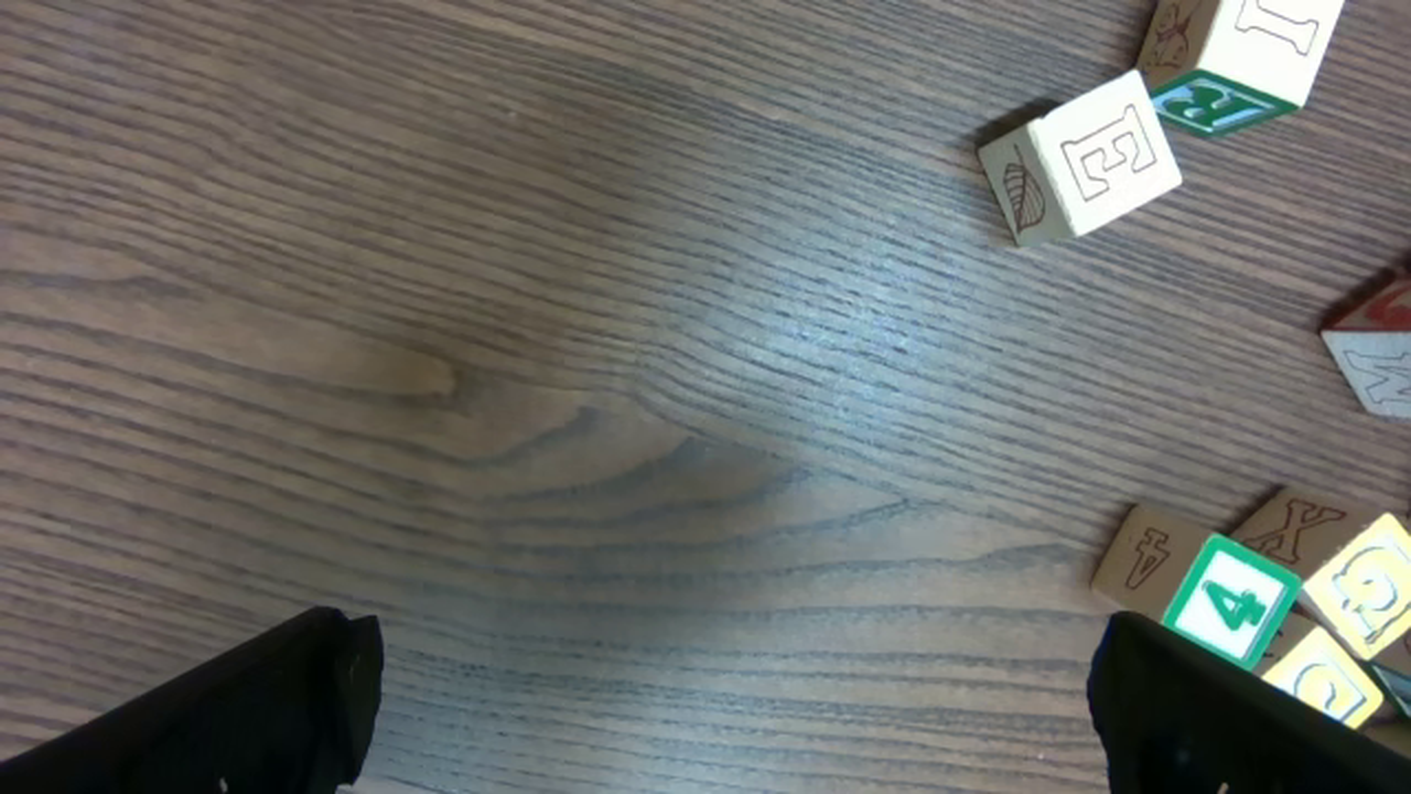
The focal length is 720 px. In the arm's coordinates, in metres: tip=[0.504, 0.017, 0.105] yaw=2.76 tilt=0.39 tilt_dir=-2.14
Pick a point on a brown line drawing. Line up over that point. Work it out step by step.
Brown line drawing: pixel (1154, 554)
Where the gripper would land: (675, 490)
Gap right in the picture: about 0.131 m
Gap up in the picture: about -0.015 m
Picture right, in the arm's axes = (cos(yaw), sin(yaw)) = (cos(2.76), sin(2.76)) = (-0.928, 0.372)
Picture up, in the arm's axes = (-sin(yaw), cos(yaw)) = (-0.372, -0.928)
Move = gap right * picture right + gap up * picture up = 0.131 * (-0.928, 0.372) + (-0.015) * (-0.372, -0.928) = (-0.116, 0.063) m
Target = tip + move = (0.504, 0.017) + (-0.116, 0.063) = (0.388, 0.080) m
Distance to move = sqrt((-0.116)^2 + 0.063^2) = 0.132 m
Lined up before moving (within 0.02 m)? 0.132 >= 0.02, so no
